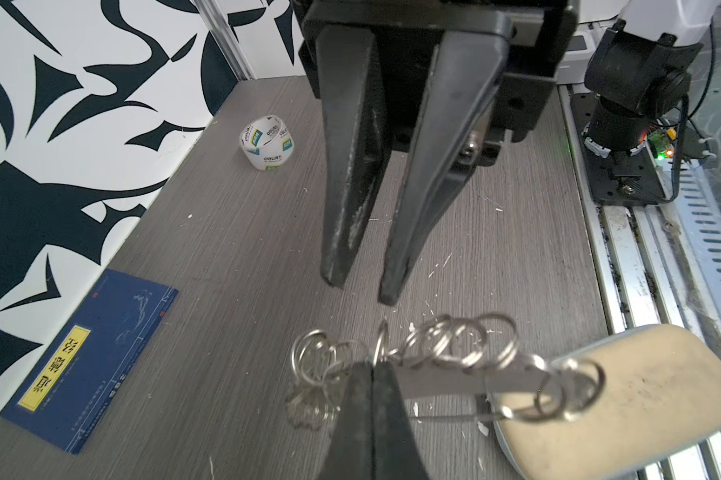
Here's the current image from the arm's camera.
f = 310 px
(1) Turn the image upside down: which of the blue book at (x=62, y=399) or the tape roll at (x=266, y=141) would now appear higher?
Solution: The blue book.
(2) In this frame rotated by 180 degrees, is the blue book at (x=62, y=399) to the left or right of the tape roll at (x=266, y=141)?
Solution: Right.
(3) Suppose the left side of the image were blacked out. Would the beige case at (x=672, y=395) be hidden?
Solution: No.
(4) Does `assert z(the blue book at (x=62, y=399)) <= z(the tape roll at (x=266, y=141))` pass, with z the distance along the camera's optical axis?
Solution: Yes.
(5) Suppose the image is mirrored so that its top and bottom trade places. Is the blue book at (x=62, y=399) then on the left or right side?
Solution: Left.
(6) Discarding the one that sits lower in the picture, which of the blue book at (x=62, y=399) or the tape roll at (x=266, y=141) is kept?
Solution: The tape roll.
